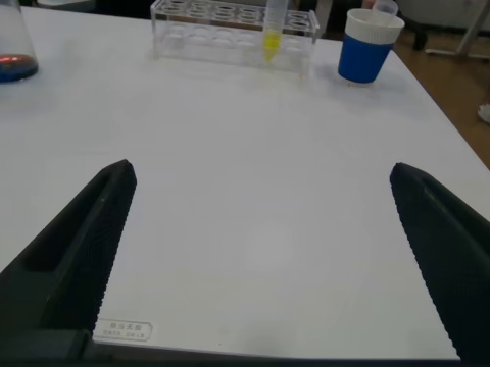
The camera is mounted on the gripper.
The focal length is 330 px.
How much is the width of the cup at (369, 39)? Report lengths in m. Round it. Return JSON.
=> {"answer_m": 0.06}
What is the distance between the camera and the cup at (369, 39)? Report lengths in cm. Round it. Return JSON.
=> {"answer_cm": 44}
